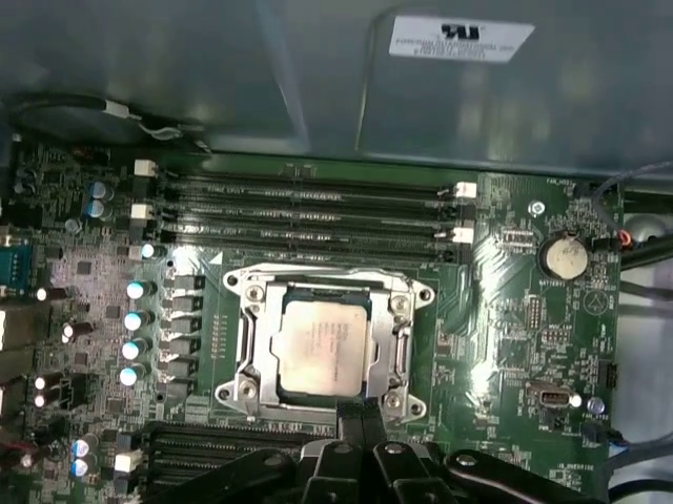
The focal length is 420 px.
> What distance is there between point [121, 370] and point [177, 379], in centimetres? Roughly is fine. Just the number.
3
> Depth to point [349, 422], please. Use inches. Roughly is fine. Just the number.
5
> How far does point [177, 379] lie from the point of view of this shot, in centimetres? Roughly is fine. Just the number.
20
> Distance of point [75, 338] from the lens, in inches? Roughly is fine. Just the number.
8
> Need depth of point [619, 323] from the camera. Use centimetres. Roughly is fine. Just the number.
22
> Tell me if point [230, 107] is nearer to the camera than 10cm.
No
